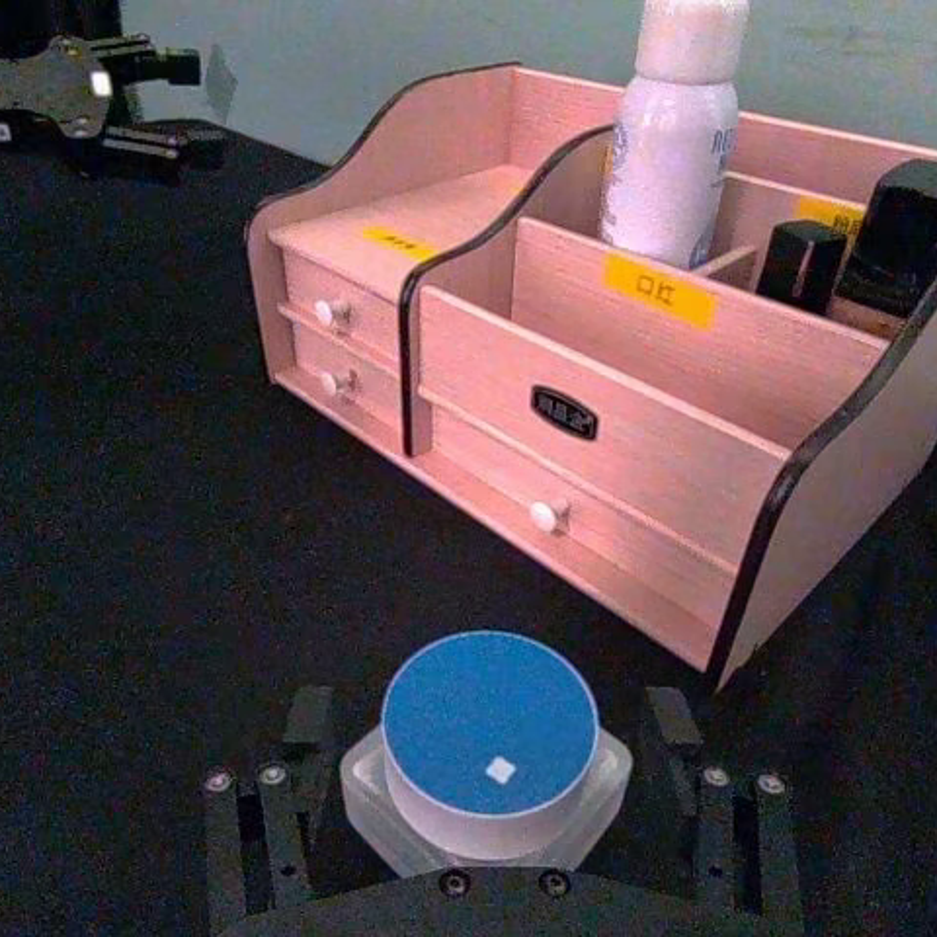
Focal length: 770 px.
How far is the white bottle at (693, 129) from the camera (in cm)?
27.9
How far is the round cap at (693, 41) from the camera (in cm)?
25.9
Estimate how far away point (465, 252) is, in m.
0.32
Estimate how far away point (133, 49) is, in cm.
42.6
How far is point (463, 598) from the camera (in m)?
0.30
